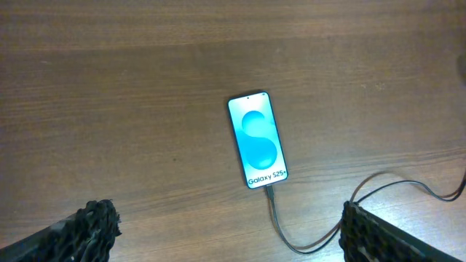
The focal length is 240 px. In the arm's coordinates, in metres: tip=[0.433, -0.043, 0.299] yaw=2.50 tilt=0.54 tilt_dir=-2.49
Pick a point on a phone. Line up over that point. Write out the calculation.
Phone: pixel (250, 108)
Where the gripper would land: (202, 161)
Gap right in the image ~ 0.078 m
Gap up in the image ~ 0.092 m
Image right, in the arm's axes = (cos(yaw), sin(yaw)) = (cos(2.50), sin(2.50)) = (-0.801, 0.598)
Image up, in the arm's axes = (-sin(yaw), cos(yaw)) = (-0.598, -0.801)
Move = gap right * image right + gap up * image up = 0.078 * (-0.801, 0.598) + 0.092 * (-0.598, -0.801) = (-0.117, -0.027) m
Target = tip + move = (0.433, -0.043) + (-0.117, -0.027) = (0.316, -0.070) m
Distance to move = sqrt((-0.117)**2 + (-0.027)**2) = 0.120 m
Lined up to begin with (within 0.02 m)? 0.120 >= 0.02, so no
